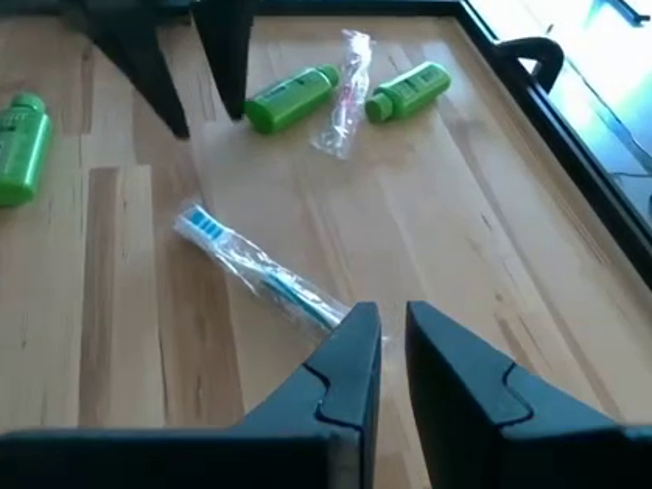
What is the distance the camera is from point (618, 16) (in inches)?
104.36

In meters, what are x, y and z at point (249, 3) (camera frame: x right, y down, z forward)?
(-0.041, -0.130, 0.269)

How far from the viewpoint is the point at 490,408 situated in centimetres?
6.2

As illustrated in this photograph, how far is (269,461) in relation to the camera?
0.035m

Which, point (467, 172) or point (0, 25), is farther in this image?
point (0, 25)

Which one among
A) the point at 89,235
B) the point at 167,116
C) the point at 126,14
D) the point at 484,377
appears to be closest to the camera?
the point at 484,377

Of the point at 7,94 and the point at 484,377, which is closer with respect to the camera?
the point at 484,377

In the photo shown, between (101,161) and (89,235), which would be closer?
(89,235)

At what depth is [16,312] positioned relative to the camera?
31.4 centimetres

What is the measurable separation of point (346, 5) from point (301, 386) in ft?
1.921

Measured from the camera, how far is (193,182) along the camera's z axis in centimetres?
39.3

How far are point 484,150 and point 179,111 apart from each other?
295 mm

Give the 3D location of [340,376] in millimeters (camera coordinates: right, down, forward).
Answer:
(2, 18, 71)

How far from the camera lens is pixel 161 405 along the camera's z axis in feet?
0.951

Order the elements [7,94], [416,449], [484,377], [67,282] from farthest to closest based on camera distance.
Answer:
[7,94] > [67,282] > [416,449] > [484,377]

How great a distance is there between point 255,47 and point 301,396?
50.6cm

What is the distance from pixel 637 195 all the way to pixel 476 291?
5.633ft

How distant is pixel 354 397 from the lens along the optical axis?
0.213 feet

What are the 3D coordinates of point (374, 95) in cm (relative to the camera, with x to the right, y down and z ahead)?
(4.6, -13.9, 46.6)

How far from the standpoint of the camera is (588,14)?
2624mm

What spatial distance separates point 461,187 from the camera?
0.428 meters

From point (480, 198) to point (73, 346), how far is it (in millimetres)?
319

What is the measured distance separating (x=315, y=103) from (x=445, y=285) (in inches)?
8.03
